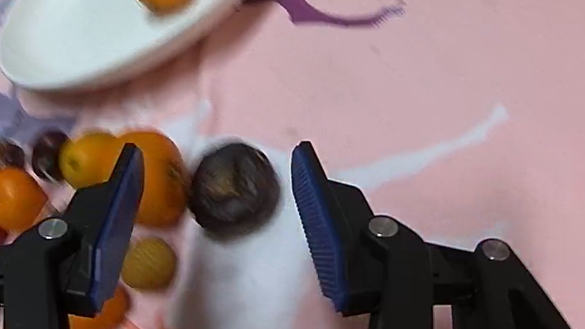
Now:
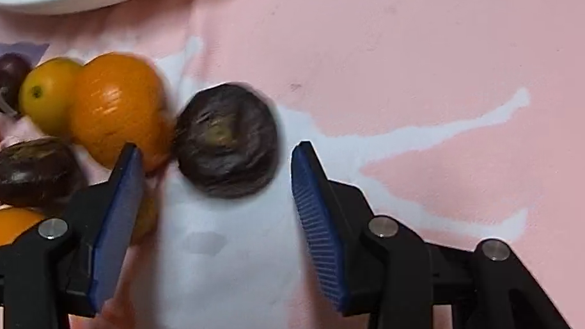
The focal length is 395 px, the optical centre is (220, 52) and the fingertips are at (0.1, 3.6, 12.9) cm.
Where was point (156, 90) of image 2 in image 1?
[173, 154]
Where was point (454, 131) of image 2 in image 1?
[437, 155]
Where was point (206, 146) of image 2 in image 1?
[214, 195]
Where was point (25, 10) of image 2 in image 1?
[55, 90]
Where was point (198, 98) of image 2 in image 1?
[206, 156]
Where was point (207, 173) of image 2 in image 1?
[218, 217]
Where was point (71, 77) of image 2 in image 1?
[100, 148]
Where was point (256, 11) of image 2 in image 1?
[255, 68]
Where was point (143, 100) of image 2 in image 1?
[162, 162]
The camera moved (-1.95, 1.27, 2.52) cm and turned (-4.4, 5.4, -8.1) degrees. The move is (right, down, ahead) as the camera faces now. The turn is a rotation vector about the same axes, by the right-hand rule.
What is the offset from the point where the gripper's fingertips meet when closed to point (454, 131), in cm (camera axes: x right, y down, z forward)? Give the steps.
Same point in image 1: (437, 155)
Lens distortion: too large to triangulate
Depth ≈ 12.9 cm
Right of the camera ≈ 8.9 cm
Down from the camera ≈ 3.0 cm
From the fingertips = (right, down, depth) - fingertips = (8.9, 3.0, 12.9) - (0.1, 3.6, 12.9) = (8.8, -0.6, 0.0) cm
Would the fingertips close on that exact spot? no
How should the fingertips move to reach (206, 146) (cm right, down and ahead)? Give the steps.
Same point in image 1: (214, 195)
Lens distortion: small
Corrected for the turn = (214, 195) rotated by (4.4, -5.4, 8.1) degrees = (160, 158)
Disparity in x = 160 - 206 = -46 px
Pixels from centre = 160 - 220 = -60 px
Depth = (focal length · move right - pixels from centre · move ahead) / disparity = (395 · (-1.95) - (-60) · 2.52) / (-46) = (-770.25 - (-151.2)) / (-46) = -619.05 / (-46) = 13.5 cm
Right of the camera = (x - centre x) · depth / focal length = (206 - 220) · 13.5 / 395 = -0.5 cm
Down from the camera = (y - centre y) · depth / focal length = (146 - 52) · 13.5 / 395 = 3.2 cm
From the fingertips = (right, down, depth) - fingertips = (-0.5, 3.2, 13.5) - (0.1, 3.6, 12.9) = (-0.6, -0.4, 0.6) cm
Would the fingertips close on that exact spot? maybe
